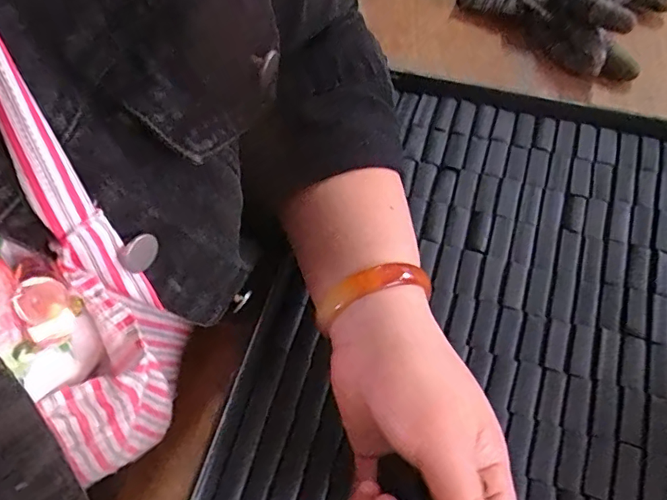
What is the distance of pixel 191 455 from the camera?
13.06 inches

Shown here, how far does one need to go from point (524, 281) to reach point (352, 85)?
0.539 ft

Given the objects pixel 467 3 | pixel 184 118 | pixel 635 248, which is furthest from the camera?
pixel 467 3

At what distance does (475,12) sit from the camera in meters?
0.437

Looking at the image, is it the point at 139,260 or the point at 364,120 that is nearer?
the point at 139,260

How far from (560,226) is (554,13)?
0.643ft

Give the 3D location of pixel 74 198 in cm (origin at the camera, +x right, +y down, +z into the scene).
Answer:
(-8.9, -1.8, 18.4)

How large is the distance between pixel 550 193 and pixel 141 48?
27.7 cm

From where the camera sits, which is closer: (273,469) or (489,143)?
(273,469)

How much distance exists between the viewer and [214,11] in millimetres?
201

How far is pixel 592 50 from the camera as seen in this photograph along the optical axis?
39.5 centimetres

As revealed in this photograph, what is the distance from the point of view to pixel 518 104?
0.387 m

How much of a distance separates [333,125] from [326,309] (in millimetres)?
107

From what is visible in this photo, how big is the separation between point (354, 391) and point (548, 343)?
136 mm

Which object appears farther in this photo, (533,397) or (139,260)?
(533,397)

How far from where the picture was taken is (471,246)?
0.339m

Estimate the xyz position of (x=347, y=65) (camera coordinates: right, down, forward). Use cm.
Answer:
(0.9, -11.0, 30.5)

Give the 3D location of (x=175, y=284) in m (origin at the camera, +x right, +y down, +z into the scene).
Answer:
(-0.070, 0.015, 0.234)

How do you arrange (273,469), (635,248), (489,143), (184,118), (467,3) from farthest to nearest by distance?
(467,3) > (489,143) > (635,248) > (273,469) > (184,118)

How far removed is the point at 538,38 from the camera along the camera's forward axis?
0.423 m

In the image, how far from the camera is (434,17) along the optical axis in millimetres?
448

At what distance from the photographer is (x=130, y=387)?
0.205 m

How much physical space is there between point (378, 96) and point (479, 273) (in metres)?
0.131
